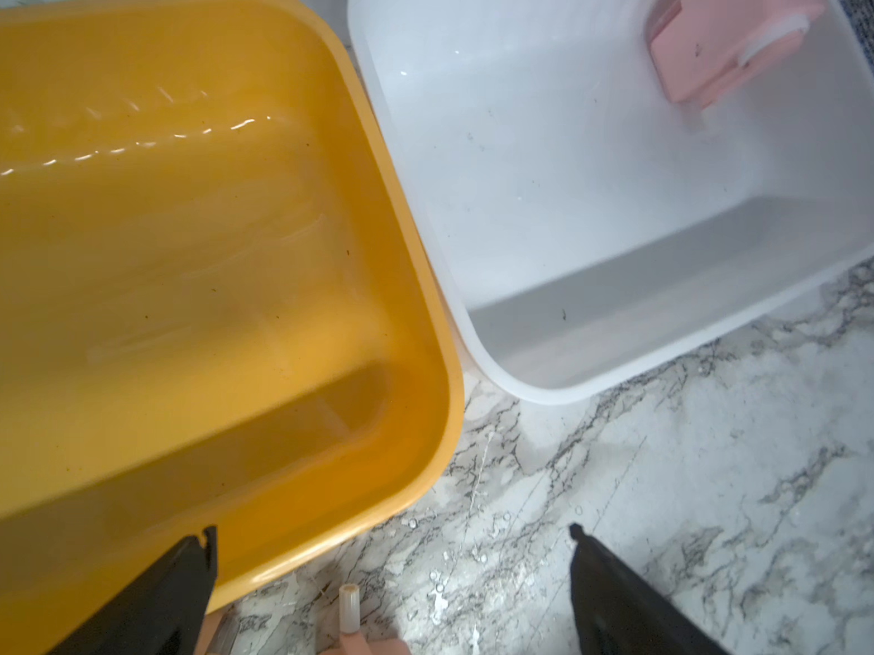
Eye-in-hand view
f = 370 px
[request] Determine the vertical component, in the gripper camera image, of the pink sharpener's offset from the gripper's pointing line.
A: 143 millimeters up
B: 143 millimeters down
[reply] A
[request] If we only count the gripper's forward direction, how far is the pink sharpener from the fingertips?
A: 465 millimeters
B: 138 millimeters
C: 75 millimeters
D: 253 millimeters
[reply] D
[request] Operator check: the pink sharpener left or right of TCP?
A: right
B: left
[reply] A
